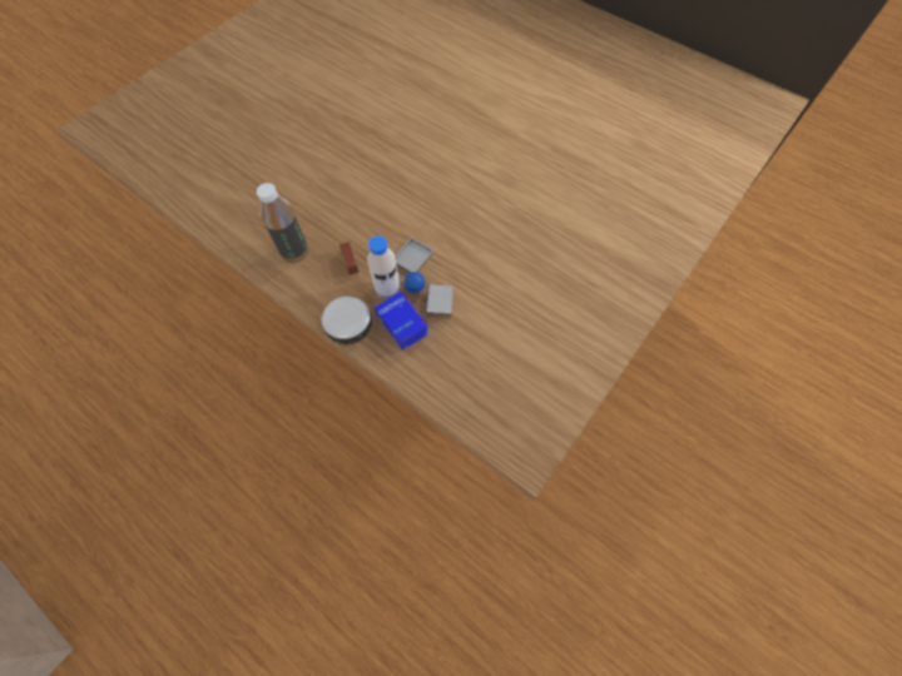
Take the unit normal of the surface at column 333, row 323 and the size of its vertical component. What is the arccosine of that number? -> 1°
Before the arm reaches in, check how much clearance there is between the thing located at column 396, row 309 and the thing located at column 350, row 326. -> 1 cm
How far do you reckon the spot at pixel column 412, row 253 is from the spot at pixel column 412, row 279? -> 9 cm
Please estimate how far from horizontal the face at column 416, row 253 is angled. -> 1°
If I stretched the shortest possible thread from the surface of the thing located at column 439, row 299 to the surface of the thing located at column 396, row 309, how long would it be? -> 2 cm
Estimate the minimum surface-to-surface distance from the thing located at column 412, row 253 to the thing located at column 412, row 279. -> 1 cm
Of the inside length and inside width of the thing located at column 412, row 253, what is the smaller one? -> 5 cm
